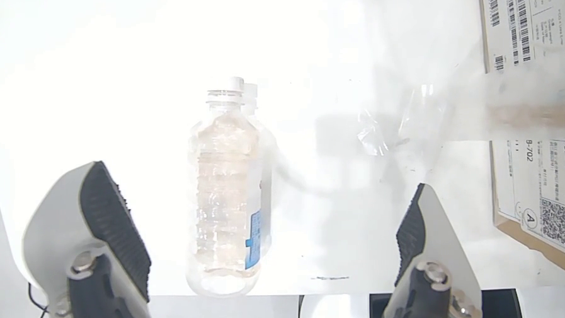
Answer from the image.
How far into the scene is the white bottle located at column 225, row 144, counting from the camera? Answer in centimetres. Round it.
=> 25 centimetres
